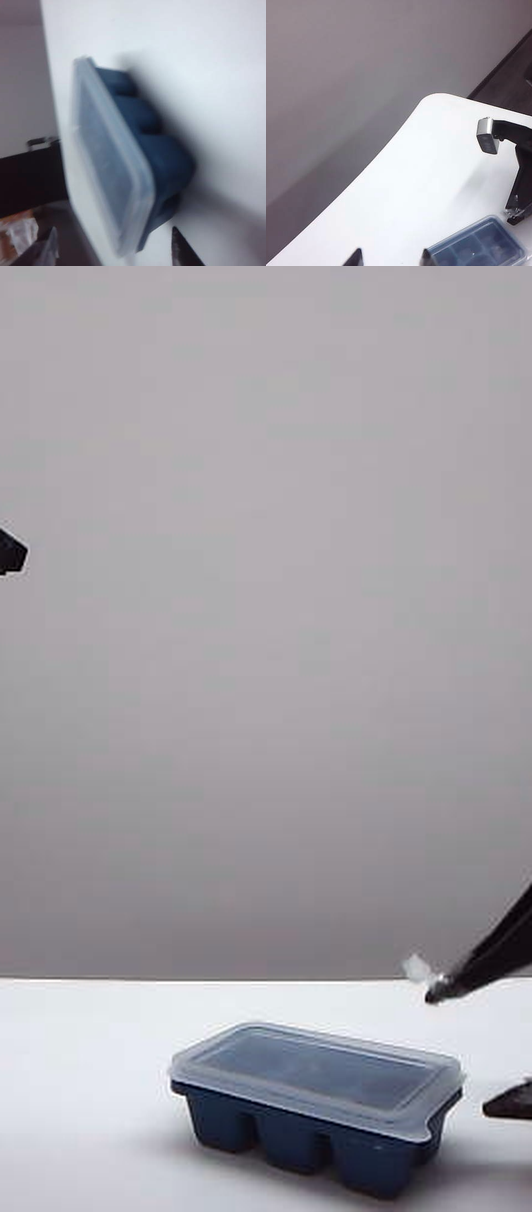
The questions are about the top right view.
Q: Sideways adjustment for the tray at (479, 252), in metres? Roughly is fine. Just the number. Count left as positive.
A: -0.08
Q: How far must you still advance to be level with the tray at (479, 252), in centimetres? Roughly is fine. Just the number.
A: 17
